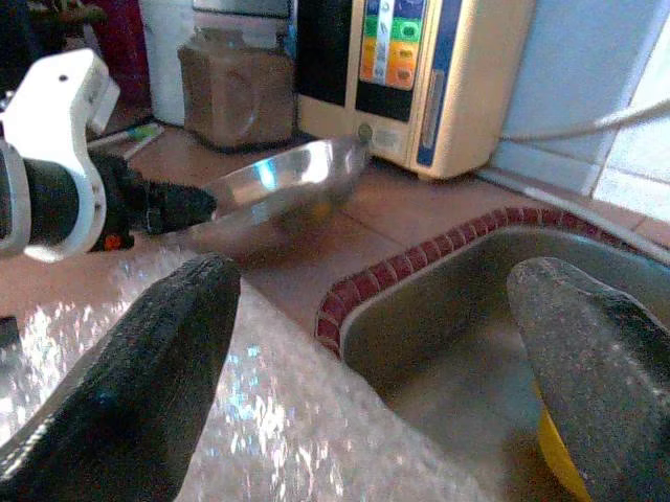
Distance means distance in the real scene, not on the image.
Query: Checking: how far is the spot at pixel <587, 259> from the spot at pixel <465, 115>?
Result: approximately 17.7 centimeters
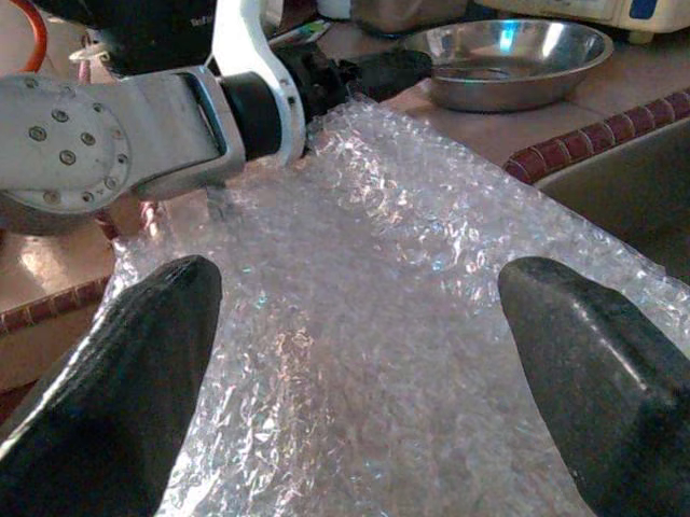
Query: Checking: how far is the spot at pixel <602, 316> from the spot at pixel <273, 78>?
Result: approximately 20.1 centimeters
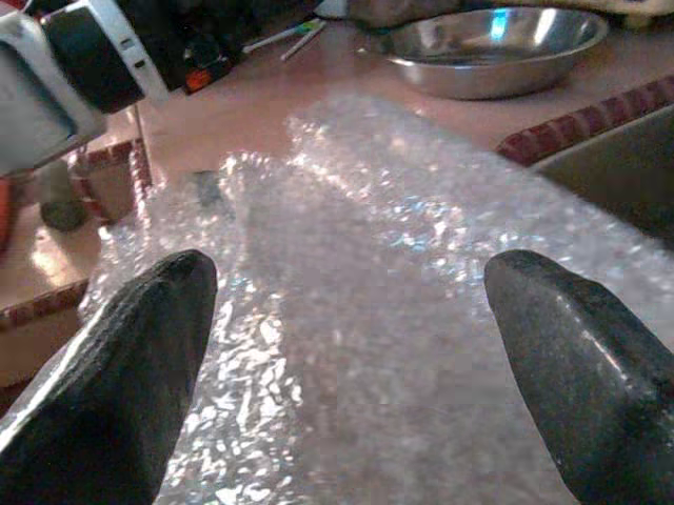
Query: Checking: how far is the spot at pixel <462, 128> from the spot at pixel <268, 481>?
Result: approximately 24.7 centimeters
